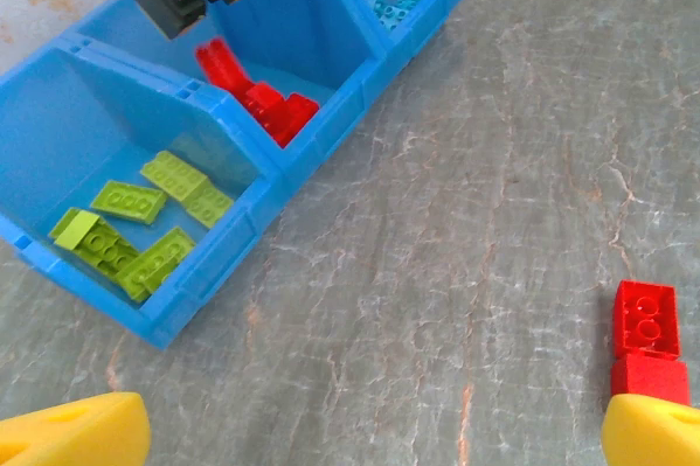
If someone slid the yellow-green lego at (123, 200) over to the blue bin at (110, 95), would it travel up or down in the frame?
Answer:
Up.
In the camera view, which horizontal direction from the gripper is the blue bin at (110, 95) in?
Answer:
Left.
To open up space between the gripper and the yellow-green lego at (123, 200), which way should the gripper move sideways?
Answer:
Right.
